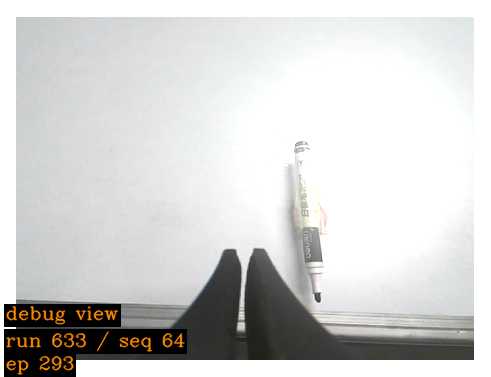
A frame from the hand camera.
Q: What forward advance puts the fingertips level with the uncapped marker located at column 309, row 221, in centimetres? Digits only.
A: 16.0
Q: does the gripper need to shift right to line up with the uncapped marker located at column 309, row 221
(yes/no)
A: Yes.
